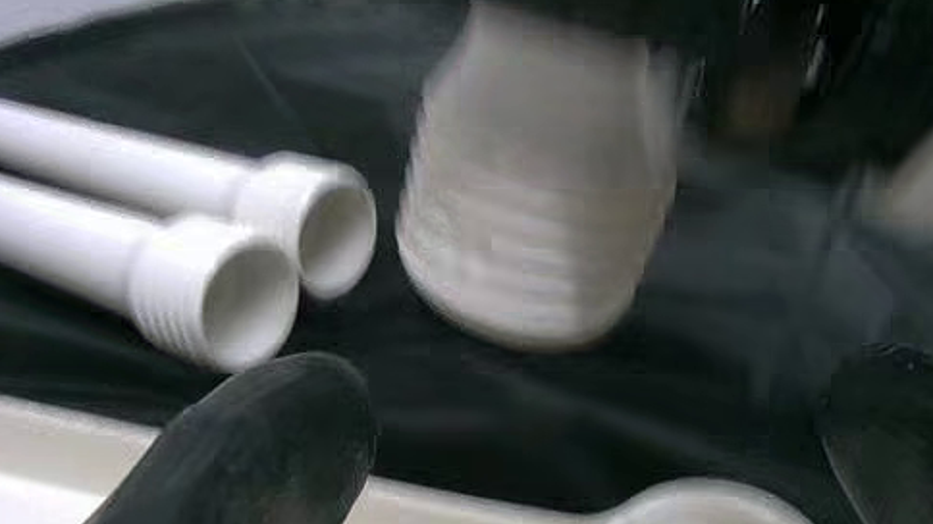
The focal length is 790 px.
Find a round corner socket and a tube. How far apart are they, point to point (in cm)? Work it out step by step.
Round corner socket: at (211, 284), depth: about 23.3 cm
Tube: at (311, 203), depth: about 26.1 cm
Gap across the image: about 3.6 cm
Depth gap = 26.1 - 23.3 = 2.8 cm
Total distance = sqrt(gap across the image^2 + depth gap^2) = sqrt(3.6^2 + 2.8^2) = 4.6 cm
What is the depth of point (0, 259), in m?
0.268
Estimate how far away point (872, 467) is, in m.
0.089
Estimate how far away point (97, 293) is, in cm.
24.6
